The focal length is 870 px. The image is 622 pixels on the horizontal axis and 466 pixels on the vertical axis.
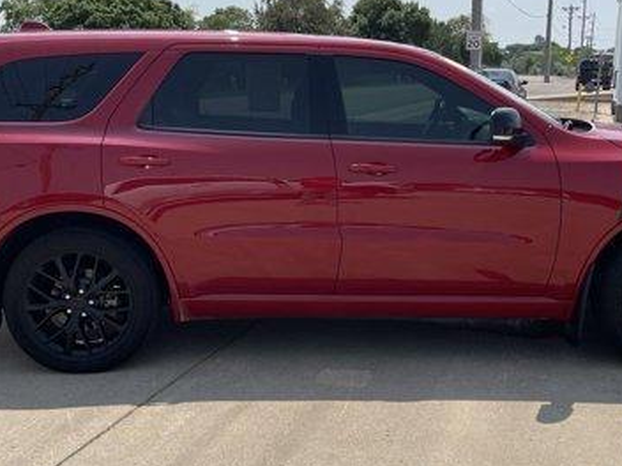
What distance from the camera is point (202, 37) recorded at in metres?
4.66

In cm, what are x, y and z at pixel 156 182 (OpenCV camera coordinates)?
(-80, -26, 450)

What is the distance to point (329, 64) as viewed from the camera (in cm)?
464

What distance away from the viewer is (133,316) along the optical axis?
4.62 metres

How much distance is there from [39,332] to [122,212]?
801mm

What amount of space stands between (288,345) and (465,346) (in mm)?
1032

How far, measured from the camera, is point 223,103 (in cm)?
460

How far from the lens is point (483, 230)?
14.8ft

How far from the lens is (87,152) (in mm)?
4491

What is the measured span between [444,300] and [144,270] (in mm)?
1601

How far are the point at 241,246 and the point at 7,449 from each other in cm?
148

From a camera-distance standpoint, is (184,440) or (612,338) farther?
(612,338)

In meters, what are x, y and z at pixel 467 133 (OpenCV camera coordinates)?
(0.83, -0.53, 4.55)

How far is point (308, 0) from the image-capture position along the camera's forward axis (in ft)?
201

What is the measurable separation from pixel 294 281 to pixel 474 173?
111 centimetres

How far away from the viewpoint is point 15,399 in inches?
172

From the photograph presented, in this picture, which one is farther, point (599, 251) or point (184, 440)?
point (599, 251)

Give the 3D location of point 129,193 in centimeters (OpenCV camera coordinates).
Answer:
(-93, -21, 450)

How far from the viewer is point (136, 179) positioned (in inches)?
177

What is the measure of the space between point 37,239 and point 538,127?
2.71m

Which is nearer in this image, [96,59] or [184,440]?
[184,440]
